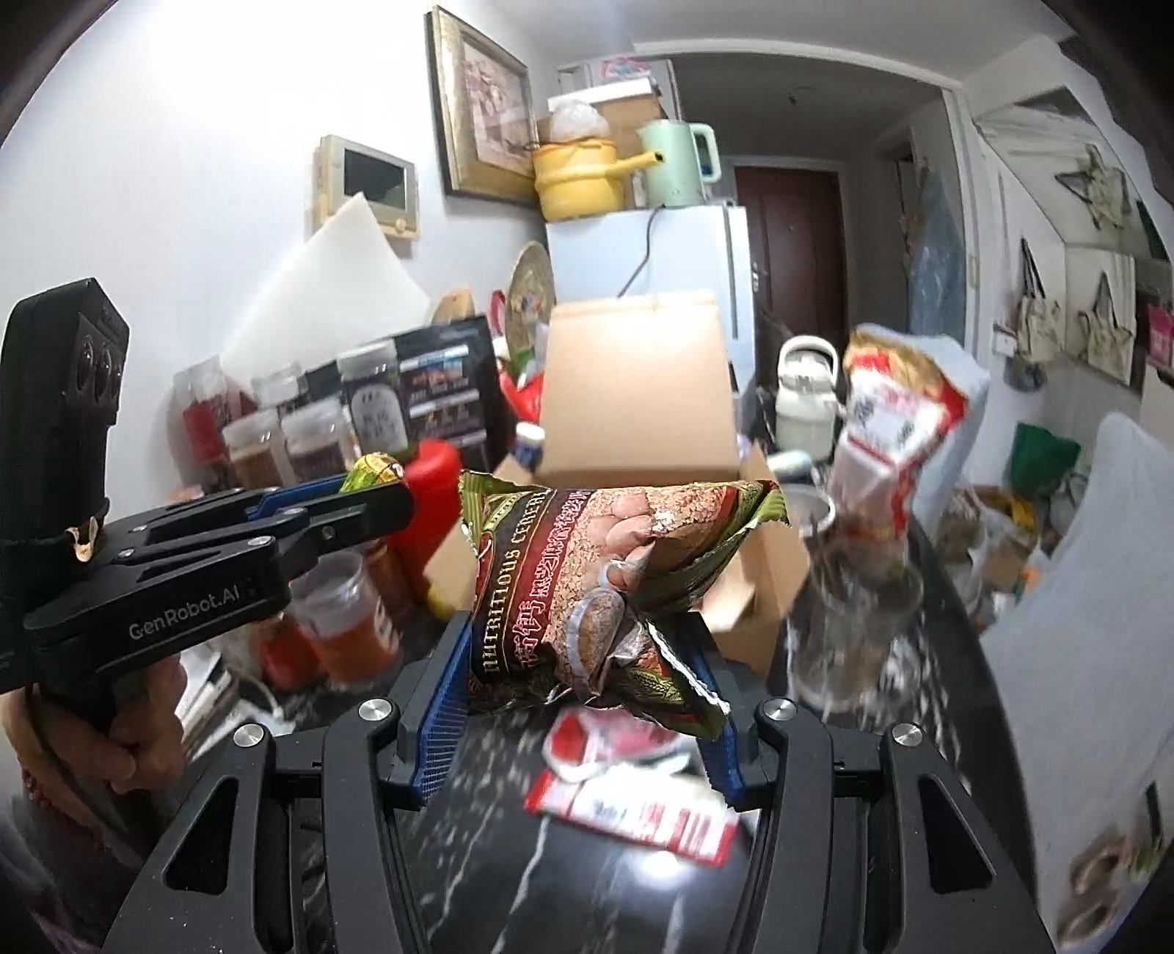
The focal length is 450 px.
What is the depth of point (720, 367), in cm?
50.6
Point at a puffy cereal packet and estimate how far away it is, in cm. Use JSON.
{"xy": [572, 568], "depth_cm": 9.3}
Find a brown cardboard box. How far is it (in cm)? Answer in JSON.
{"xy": [637, 379], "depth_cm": 52.5}
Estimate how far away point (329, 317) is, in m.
0.50
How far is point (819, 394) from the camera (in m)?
0.59
